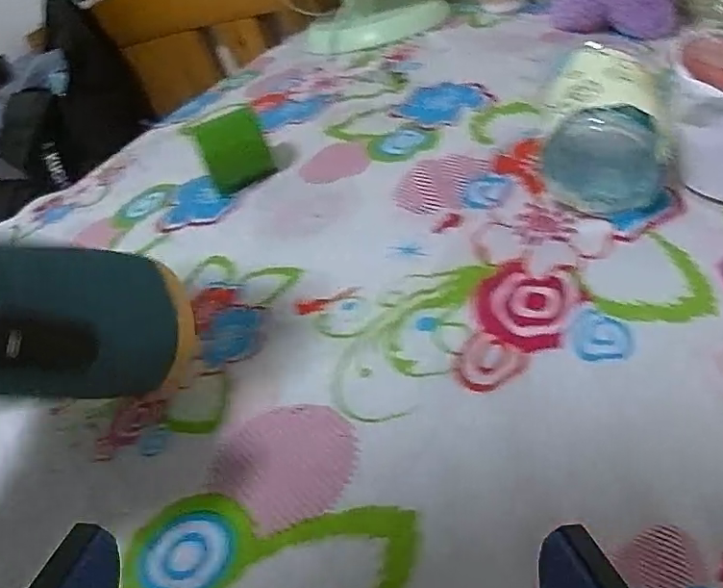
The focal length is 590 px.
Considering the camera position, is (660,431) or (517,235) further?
(517,235)

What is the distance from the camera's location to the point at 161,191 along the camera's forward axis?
449 millimetres

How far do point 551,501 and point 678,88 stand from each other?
0.202 metres

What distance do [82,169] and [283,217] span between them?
2.789 ft

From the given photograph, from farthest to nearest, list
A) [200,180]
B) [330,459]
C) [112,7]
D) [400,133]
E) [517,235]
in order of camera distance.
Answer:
[112,7], [200,180], [400,133], [517,235], [330,459]

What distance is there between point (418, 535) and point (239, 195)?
0.280 metres

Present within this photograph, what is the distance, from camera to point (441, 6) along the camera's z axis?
0.609m

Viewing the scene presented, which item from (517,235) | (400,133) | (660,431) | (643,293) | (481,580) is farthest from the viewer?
(400,133)

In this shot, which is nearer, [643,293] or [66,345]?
[66,345]

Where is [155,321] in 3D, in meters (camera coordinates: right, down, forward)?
(-0.081, 0.010, 0.222)

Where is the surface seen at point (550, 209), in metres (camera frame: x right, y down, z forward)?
(0.096, -0.045, 0.291)

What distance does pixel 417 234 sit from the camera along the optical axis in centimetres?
30.3

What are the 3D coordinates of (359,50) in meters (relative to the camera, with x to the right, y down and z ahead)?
(0.000, -0.257, 0.588)

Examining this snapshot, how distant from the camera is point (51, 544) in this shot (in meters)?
0.210

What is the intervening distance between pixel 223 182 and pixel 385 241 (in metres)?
0.143

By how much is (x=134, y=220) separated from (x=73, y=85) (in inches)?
29.26

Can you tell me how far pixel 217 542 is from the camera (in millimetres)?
194

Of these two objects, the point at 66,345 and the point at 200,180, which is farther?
the point at 200,180

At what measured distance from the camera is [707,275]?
0.228m

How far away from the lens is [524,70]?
17.33 inches

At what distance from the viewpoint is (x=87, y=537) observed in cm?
9.6

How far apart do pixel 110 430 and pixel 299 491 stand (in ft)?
0.357

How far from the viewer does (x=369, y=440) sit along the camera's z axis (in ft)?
0.699
